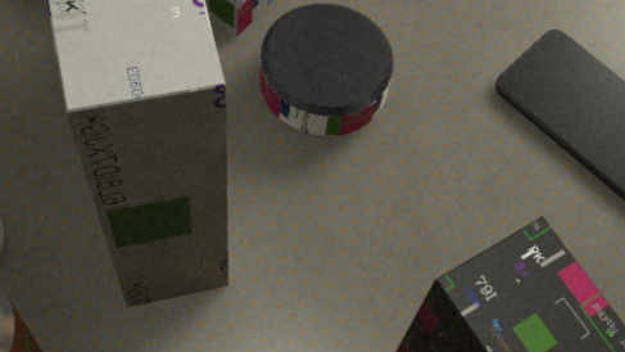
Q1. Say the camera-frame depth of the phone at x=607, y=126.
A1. Approx. 63 cm.

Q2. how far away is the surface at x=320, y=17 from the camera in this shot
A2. Approx. 62 cm.

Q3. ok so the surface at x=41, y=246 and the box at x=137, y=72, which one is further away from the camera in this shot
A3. The surface at x=41, y=246.

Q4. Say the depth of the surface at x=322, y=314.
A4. Approx. 57 cm.

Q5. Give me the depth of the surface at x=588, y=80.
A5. Approx. 64 cm.

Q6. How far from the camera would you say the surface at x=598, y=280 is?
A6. Approx. 59 cm.

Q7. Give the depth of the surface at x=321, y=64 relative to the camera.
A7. Approx. 60 cm.

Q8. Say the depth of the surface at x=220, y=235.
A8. Approx. 50 cm.

